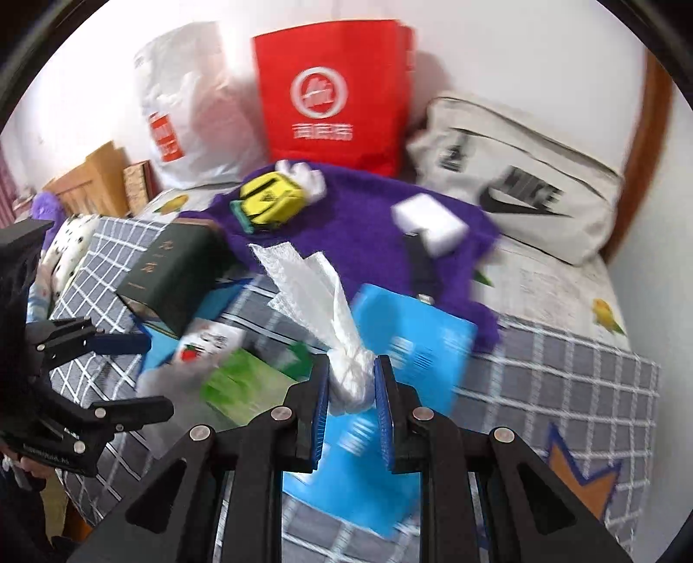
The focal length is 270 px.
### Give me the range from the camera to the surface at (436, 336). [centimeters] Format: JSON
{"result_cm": 16.8}

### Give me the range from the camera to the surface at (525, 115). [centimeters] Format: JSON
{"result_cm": 26.1}

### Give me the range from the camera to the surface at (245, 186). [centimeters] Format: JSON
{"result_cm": 33.7}

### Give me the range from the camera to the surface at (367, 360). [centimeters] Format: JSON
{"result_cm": 11.7}

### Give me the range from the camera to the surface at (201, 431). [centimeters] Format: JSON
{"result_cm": 6.5}

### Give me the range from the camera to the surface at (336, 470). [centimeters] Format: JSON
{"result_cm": 11.8}

